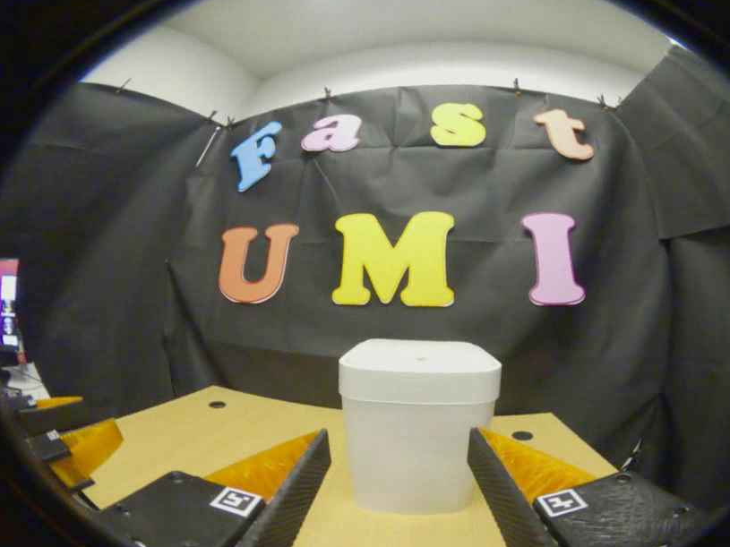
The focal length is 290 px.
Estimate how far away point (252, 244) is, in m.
0.861
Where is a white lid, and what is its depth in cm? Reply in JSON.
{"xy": [430, 372], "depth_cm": 30.6}
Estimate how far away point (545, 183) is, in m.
0.731
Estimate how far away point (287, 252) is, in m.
0.853
